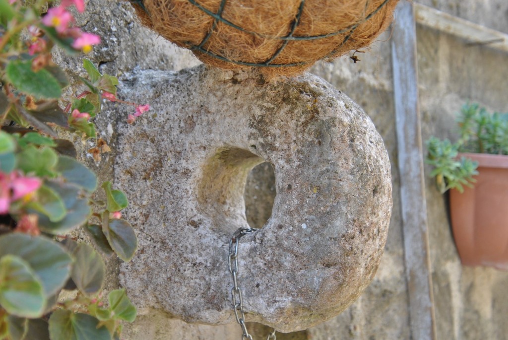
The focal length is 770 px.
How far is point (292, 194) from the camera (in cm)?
93.4
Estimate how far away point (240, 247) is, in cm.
96.2
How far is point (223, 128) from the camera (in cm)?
99.3
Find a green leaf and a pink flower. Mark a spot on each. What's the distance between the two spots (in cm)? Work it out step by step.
Green leaf: pixel (32, 80), depth ~ 67.8 cm
Pink flower: pixel (23, 186), depth ~ 59.6 cm
Gap across the image ~ 9.3 cm
Depth gap = 67.8 - 59.6 = 8.2 cm
Distance = sqrt(gap across the image**2 + depth gap**2) = sqrt(9.3**2 + 8.2**2) = 12.4 cm
